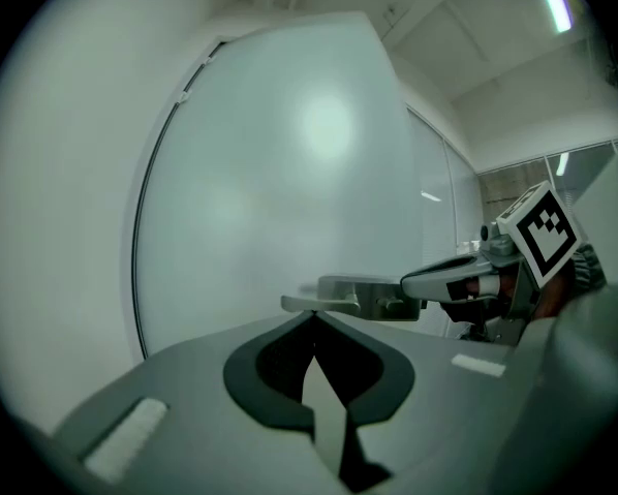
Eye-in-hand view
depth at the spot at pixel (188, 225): 45.2 centimetres
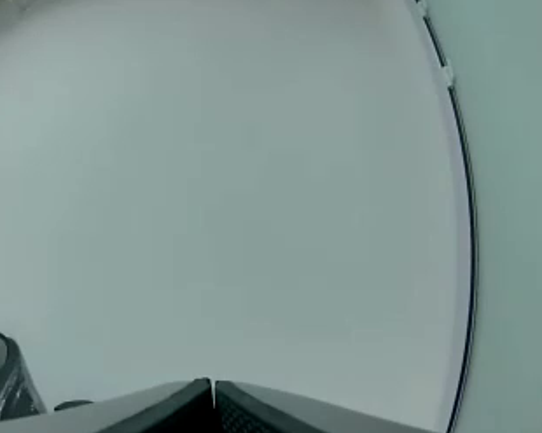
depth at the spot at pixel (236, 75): 95.9 centimetres
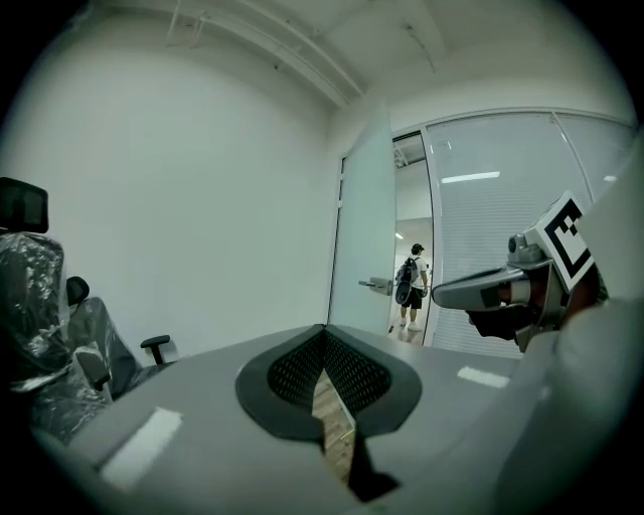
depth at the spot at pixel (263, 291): 109.0 centimetres
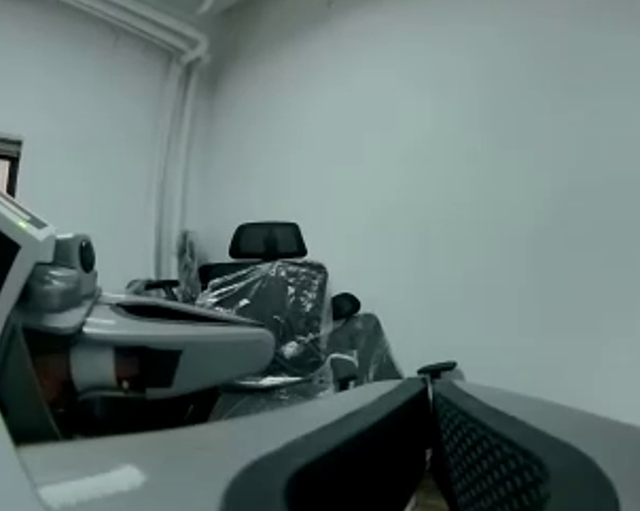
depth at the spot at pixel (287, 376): 126.6 centimetres
